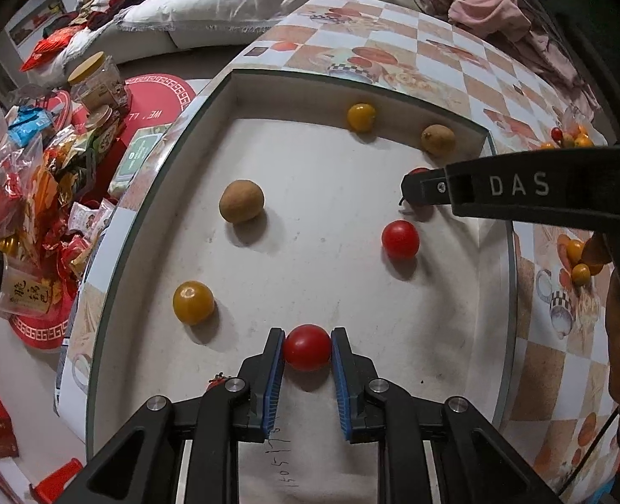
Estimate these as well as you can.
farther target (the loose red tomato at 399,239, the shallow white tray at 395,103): The shallow white tray
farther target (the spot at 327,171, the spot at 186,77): The spot at 186,77
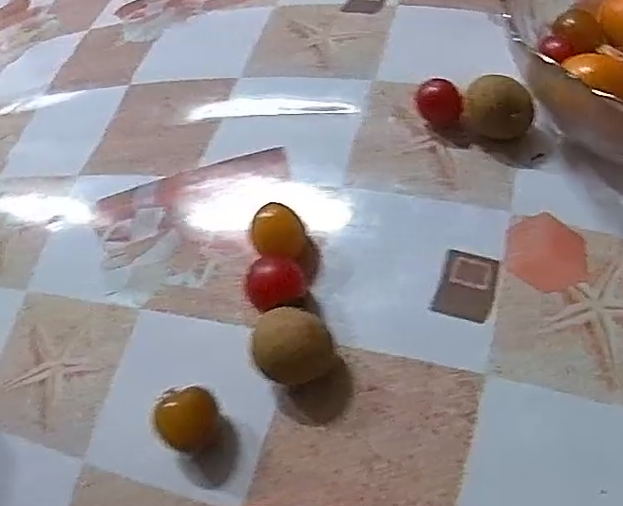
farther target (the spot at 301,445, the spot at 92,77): The spot at 92,77
